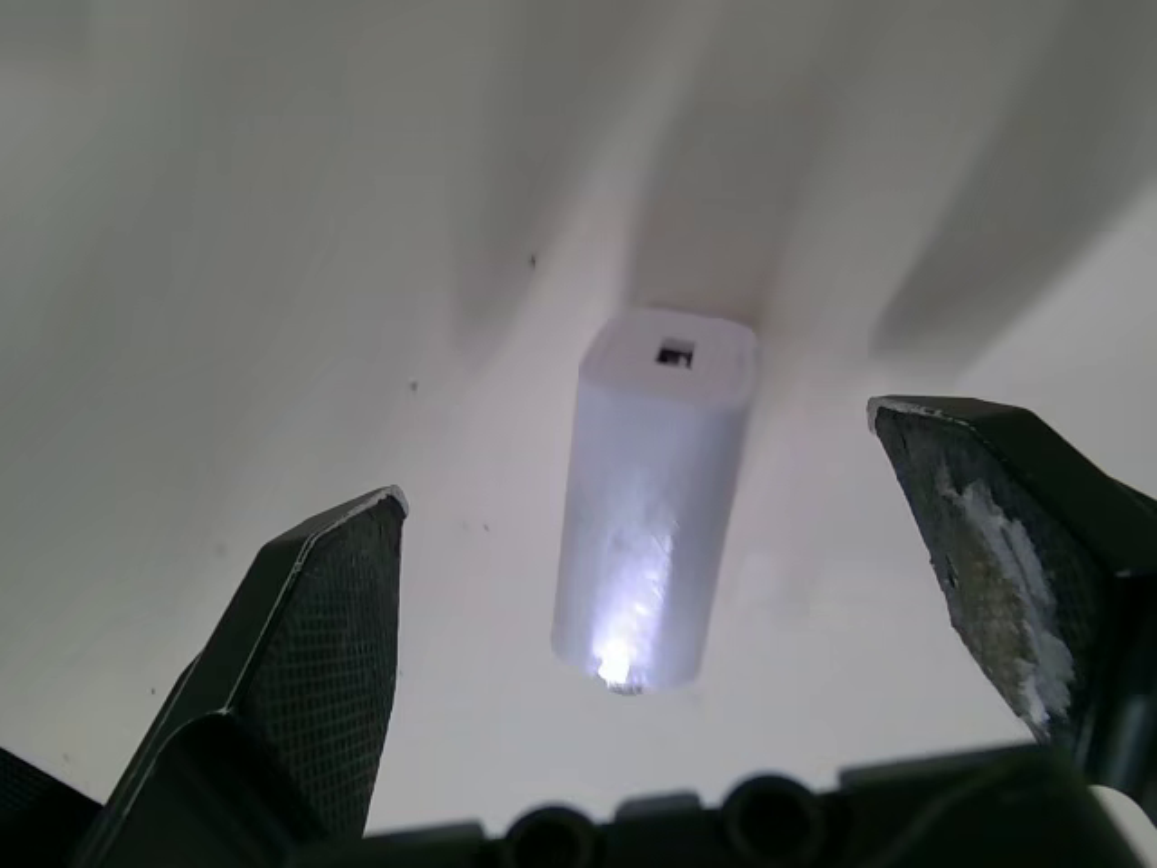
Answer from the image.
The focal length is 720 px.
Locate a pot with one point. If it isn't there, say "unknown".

unknown

